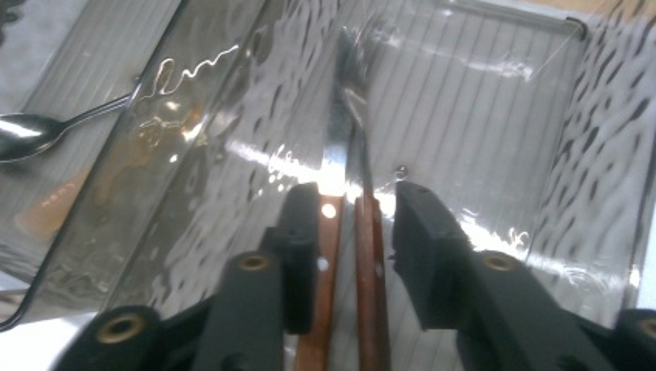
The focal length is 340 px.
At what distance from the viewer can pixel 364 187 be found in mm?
187

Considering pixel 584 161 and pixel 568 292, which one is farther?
pixel 584 161

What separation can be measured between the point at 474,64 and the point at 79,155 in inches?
10.11

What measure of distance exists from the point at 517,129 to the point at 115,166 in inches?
8.00

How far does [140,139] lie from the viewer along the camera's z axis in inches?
5.59

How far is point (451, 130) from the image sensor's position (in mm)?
195

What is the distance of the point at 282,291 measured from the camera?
0.063 metres

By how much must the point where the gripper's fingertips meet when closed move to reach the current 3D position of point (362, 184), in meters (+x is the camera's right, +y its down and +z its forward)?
(0.011, -0.007, 0.075)

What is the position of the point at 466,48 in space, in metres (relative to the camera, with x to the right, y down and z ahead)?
(0.086, -0.085, 0.207)

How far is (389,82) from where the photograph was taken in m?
0.206

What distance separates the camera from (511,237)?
0.577ft

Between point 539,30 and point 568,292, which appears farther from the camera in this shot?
point 539,30

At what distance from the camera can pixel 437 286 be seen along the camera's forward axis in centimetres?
7.6

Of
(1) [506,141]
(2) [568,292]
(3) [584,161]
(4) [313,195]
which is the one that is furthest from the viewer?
(1) [506,141]

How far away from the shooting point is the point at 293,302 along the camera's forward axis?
0.256 ft

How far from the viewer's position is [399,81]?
206mm

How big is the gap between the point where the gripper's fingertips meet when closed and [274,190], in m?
0.092

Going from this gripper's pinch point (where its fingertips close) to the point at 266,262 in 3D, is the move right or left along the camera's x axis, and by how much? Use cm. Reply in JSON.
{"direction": "left", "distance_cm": 2.1}

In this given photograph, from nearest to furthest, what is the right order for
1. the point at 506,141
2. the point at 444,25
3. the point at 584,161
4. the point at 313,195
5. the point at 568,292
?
the point at 313,195 < the point at 568,292 < the point at 584,161 < the point at 506,141 < the point at 444,25

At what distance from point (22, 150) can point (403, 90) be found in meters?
0.238

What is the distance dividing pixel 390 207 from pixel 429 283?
0.111 m

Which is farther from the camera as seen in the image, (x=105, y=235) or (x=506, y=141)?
(x=506, y=141)

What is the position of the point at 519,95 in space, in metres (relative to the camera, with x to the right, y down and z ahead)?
(0.112, -0.053, 0.196)

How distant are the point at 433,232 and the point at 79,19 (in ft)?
0.977

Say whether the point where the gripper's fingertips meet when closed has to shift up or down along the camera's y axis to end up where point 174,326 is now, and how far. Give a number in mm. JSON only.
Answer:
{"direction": "down", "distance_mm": 19}

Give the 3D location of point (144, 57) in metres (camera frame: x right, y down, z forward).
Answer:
(-0.127, -0.088, 0.231)

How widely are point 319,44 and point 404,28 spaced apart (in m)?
0.057
